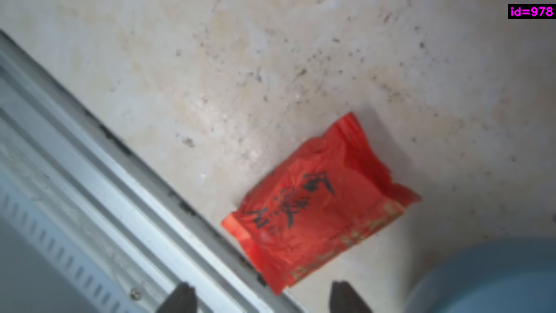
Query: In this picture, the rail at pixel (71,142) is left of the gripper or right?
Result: Left.
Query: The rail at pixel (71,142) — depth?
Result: Depth: 18.9 cm.
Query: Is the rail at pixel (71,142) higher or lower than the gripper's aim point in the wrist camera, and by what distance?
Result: Jog 0.7 cm up.
